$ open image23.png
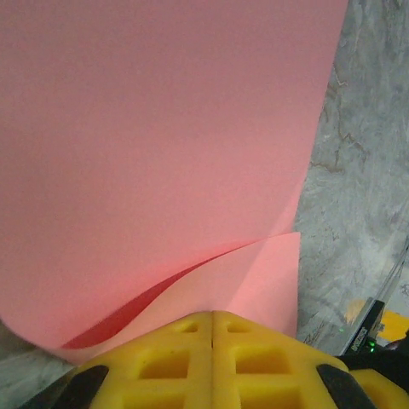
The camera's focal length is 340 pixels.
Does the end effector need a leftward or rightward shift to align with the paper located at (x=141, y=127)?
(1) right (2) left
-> 2
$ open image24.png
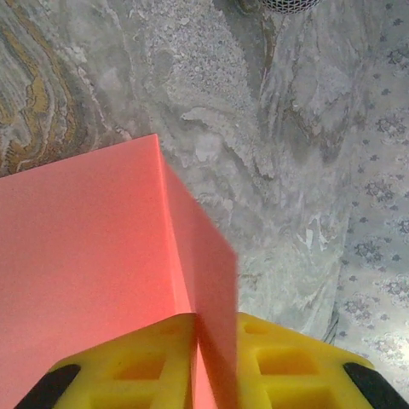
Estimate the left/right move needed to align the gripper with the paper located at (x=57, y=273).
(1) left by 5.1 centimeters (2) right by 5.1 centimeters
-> 1
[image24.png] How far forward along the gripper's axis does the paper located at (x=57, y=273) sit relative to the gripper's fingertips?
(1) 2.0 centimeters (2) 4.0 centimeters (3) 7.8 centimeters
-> 1
